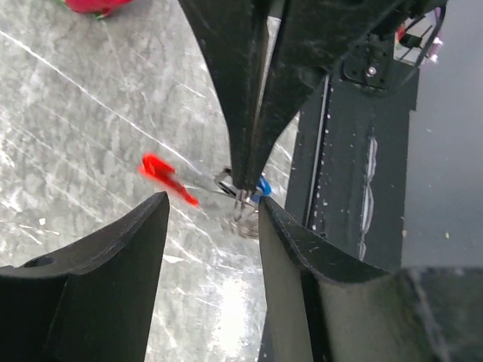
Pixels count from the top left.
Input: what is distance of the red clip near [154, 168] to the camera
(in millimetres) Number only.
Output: 204
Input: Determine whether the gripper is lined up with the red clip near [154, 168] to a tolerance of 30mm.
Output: No.
